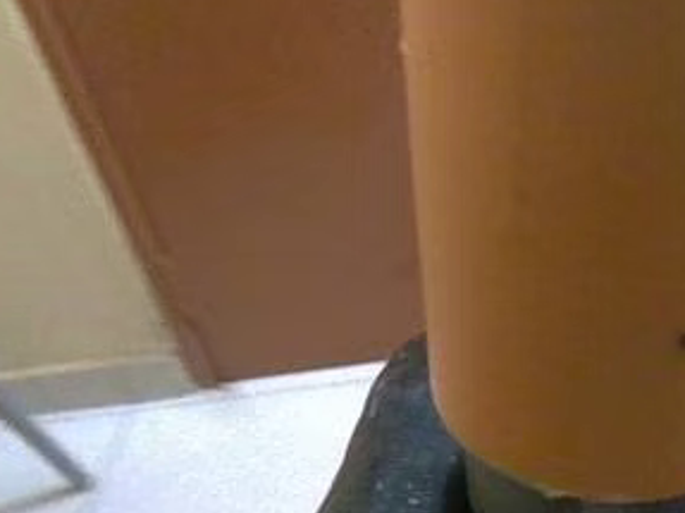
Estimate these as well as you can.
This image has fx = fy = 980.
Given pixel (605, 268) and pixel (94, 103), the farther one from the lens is pixel (94, 103).
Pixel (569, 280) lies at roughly 2.4 inches from the camera.
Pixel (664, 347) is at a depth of 2.3 inches.
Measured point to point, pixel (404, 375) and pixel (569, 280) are 0.9 inches apart.
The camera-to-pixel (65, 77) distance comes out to 48.0 inches.
